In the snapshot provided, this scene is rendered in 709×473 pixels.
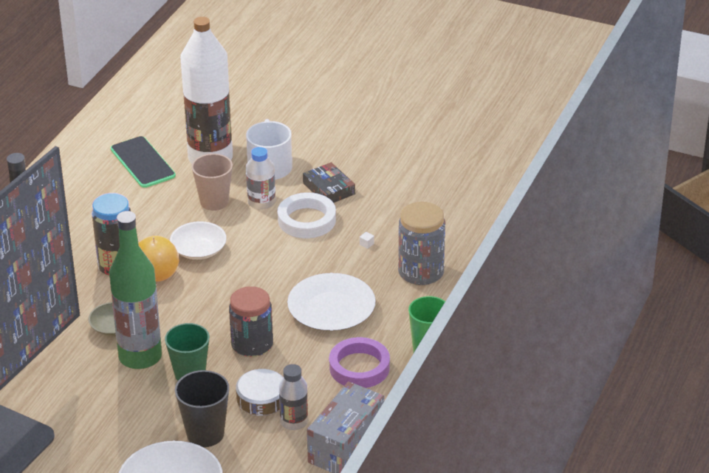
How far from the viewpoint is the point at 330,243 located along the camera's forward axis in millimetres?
3575

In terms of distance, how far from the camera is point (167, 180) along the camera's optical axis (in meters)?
3.730

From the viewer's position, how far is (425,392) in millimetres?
2915

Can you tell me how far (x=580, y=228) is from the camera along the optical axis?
3.655 metres

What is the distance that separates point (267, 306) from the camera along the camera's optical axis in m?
3.281

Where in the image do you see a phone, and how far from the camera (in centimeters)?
(142, 162), 376.4 centimeters

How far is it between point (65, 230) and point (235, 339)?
36.5 centimetres

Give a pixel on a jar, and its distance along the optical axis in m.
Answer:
(422, 243), 3.411 m

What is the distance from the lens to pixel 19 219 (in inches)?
119.03

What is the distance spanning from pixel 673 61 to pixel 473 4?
1.502 feet

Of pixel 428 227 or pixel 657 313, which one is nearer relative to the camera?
pixel 428 227

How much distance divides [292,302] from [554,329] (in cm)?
54.7

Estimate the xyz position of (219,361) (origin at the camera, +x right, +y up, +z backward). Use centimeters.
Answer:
(-23.2, -21.6, -332.1)

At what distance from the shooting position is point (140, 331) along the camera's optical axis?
325.6 cm

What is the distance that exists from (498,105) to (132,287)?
1.045 metres

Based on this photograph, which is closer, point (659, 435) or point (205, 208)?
point (205, 208)

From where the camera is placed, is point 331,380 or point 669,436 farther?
point 669,436

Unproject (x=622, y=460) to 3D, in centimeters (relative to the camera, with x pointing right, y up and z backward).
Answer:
(57.0, -47.7, -410.8)

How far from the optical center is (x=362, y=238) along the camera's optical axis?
3556mm
